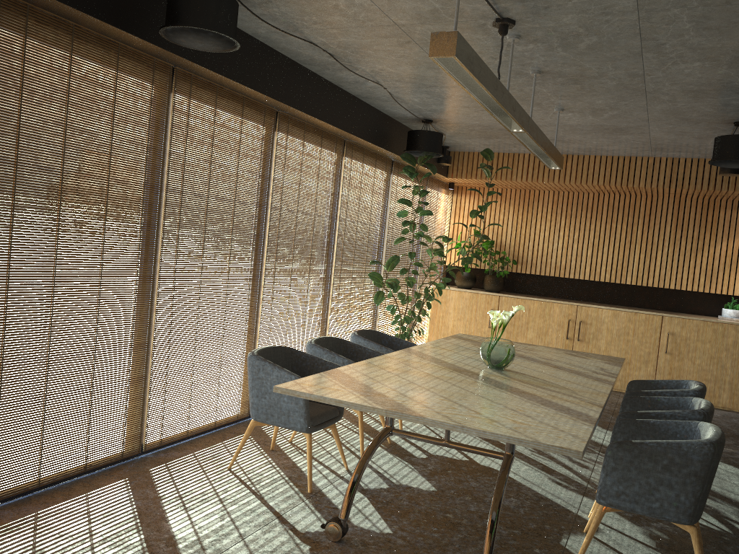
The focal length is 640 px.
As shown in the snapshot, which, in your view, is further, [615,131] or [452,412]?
[615,131]

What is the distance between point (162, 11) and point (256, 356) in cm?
256

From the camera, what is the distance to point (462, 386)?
4459mm

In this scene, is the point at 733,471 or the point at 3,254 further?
the point at 733,471

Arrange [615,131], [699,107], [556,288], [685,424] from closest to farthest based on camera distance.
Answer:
[685,424] → [699,107] → [615,131] → [556,288]

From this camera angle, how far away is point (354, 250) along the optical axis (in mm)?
8124

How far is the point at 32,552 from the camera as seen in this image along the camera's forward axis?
3475 millimetres

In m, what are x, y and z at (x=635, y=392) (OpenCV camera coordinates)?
(2.24, 0.97, 5.39)

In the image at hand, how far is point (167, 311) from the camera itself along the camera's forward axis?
515cm

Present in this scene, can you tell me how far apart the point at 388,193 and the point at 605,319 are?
12.9ft

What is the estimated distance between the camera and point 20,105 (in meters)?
3.82

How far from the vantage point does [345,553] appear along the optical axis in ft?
12.5

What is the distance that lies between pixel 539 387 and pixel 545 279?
6.63 metres

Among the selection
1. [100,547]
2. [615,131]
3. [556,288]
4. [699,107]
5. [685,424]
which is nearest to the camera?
[100,547]

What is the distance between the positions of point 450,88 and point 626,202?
16.8 ft

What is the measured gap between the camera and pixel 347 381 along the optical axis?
14.0ft

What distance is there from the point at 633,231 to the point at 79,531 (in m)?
9.06

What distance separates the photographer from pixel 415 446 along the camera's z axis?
605 centimetres

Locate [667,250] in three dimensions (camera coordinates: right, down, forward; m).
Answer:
(4.67, -0.41, 10.04)

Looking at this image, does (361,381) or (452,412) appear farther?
(361,381)

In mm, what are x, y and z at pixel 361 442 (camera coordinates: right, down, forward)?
(-72, 1433, 5536)

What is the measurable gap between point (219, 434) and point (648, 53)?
4.78 metres

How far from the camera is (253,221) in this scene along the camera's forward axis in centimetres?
609
